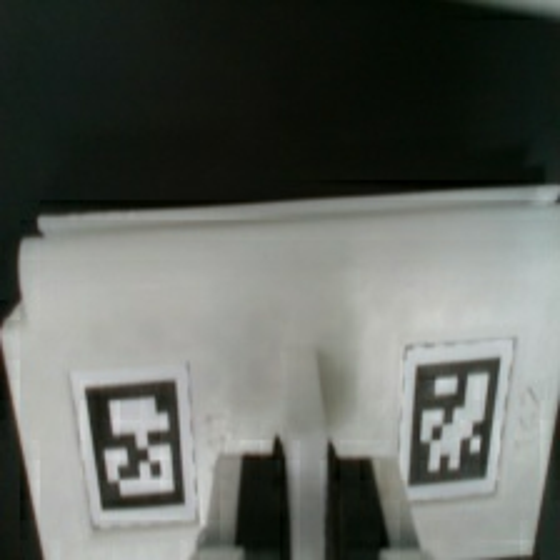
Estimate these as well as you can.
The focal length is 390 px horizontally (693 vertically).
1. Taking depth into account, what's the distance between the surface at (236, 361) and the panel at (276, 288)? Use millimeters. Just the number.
17
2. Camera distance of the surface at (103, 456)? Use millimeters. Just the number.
116
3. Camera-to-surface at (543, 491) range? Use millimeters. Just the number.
126
